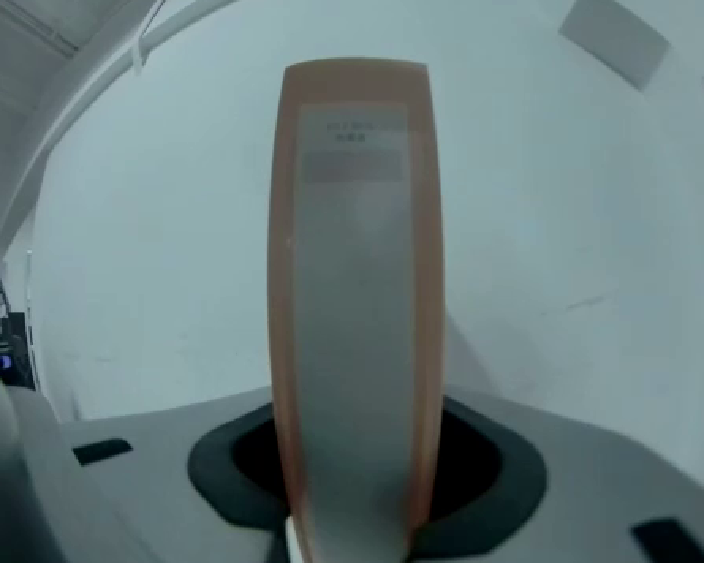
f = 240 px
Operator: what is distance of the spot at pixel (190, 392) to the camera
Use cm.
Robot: About 38.1 cm.
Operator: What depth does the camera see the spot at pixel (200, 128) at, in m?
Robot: About 0.404 m.
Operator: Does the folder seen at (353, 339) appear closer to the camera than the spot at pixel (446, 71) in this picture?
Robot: Yes.
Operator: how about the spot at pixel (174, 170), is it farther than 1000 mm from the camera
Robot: No.
